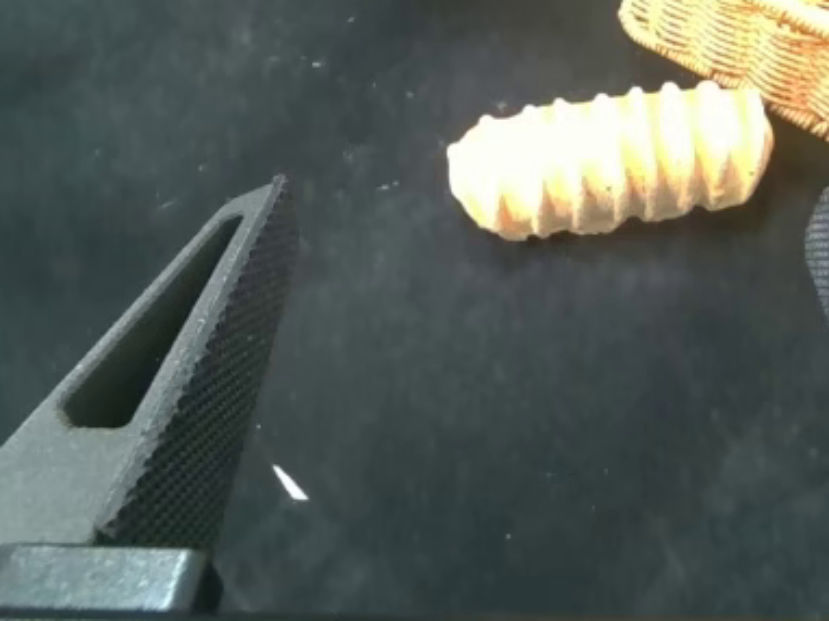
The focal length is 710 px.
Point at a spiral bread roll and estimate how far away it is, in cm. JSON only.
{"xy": [569, 168], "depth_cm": 30.7}
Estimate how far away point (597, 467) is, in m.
0.281
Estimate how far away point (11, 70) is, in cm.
45.5
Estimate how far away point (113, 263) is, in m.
0.370
